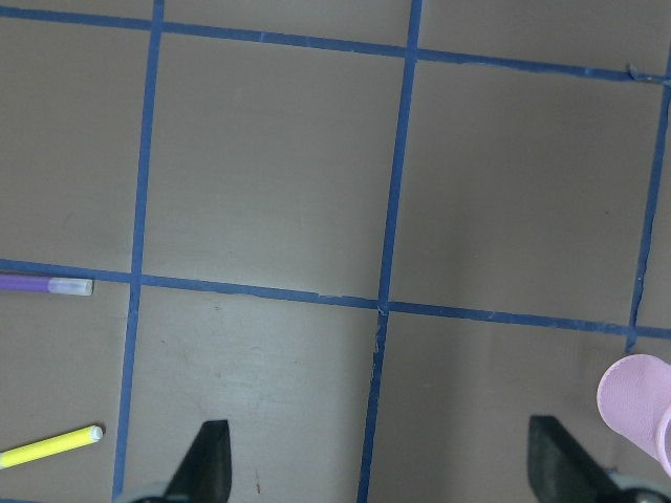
Q: Sliding the purple pen at (41, 284) straight sideways out of the frame, which way is the longer trip, left or right?
A: right
Q: Is the list [the cup at (637, 410), the purple pen at (41, 284)] already sorted by image x from largest to smallest, with x growing rightward?
A: yes
Q: If this photo were turned upside down, which would then appear lower in it: the cup at (637, 410) or the purple pen at (41, 284)?
A: the purple pen
Q: Should someone behind the camera, looking the same way, grab the cup at (637, 410) with their right or left hand if they want to reach across their body?
A: left
